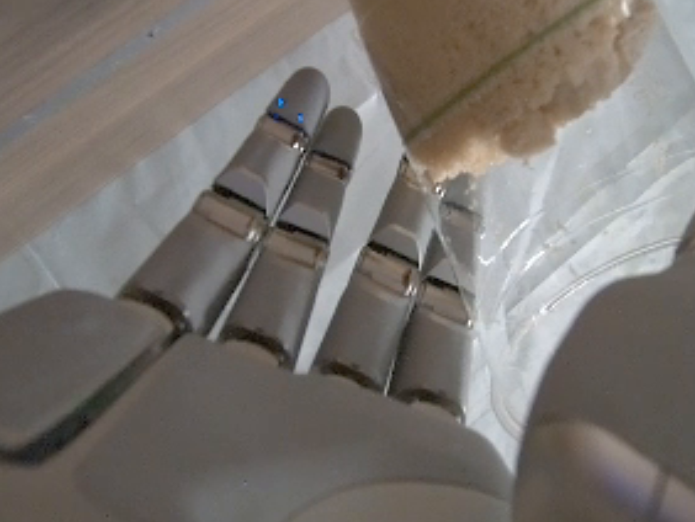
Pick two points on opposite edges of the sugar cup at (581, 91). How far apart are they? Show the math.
True size ≈ 5.6 cm
Edge pixels: (407, 148), (684, 59)
Size in pixels = √((684 - 407)² + (148 - 59)²) = 291 px
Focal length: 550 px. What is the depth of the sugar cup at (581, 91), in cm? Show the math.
Distance from the camera = focal length × true size / size in pixels = 550 × 5.6 / 291 = 10.6 cm
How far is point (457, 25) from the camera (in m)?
0.106
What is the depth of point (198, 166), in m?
0.503
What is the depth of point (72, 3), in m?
0.177
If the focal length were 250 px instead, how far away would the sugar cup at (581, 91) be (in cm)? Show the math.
Distance from the camera = focal length × true size / size in pixels = 250 × 5.6 / 291 = 4.8 cm
